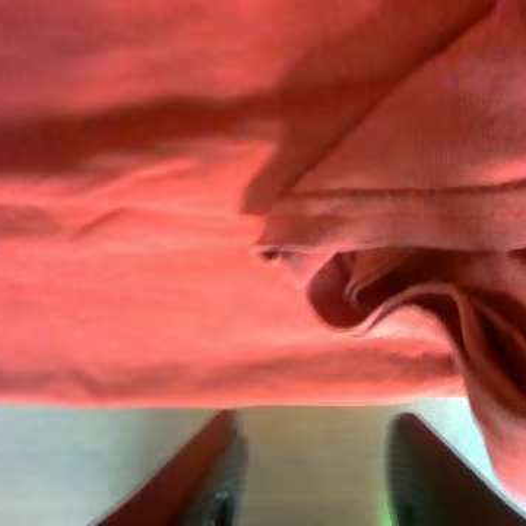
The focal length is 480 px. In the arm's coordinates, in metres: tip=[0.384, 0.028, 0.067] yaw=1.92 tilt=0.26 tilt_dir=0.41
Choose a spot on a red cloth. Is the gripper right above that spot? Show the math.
Red cloth: pixel (70, 119)
Spot straight below the gripper: (312, 279)
Gap right in the picture: about -0.063 m
Gap up in the picture: about 0.039 m
Picture right, in the arm's axes = (cos(yaw), sin(yaw)) = (cos(1.92), sin(1.92)) = (-0.342, 0.940)
Picture up, in the arm's axes = (-sin(yaw), cos(yaw)) = (-0.940, -0.342)
Move = gap right * picture right + gap up * picture up = -0.063 * (-0.342, 0.940) + 0.039 * (-0.940, -0.342) = (-0.015, -0.073) m
Goal = tip + move = (0.384, 0.028) + (-0.015, -0.073) = (0.369, -0.045) m
Length of the move = sqrt((-0.015)^2 + (-0.073)^2) = 0.075 m
Lined up (within 0.02 m)? 0.075 >= 0.02, so no
